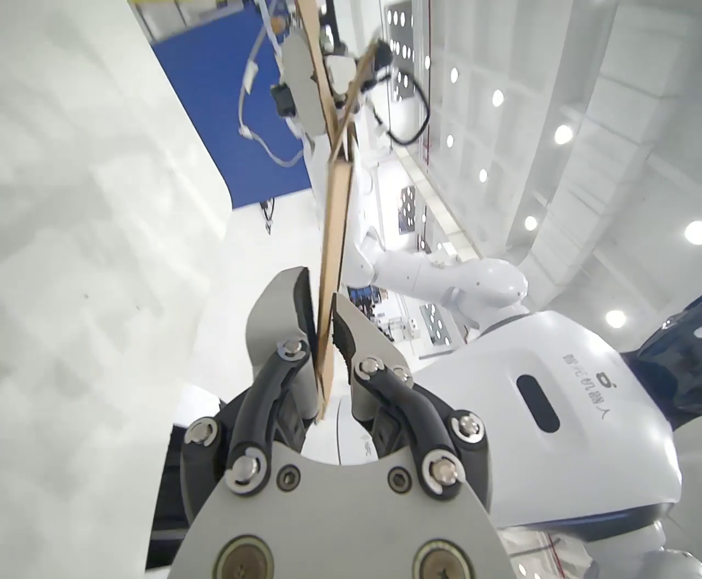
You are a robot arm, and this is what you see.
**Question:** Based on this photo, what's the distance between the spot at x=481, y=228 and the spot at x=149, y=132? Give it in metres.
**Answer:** I get 10.24 metres.

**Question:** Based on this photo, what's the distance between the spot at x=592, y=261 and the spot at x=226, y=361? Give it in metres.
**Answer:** I get 8.07 metres.

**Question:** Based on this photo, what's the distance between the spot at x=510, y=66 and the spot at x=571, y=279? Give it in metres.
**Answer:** I get 5.54 metres.

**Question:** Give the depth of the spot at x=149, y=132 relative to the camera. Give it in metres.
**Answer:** That's 0.34 metres.

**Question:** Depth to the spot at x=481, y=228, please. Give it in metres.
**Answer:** About 8.97 metres from the camera.

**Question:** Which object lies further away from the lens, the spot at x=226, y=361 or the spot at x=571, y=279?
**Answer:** The spot at x=571, y=279 is the farther one.

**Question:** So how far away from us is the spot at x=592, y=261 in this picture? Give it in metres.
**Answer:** I'd estimate 5.95 metres.

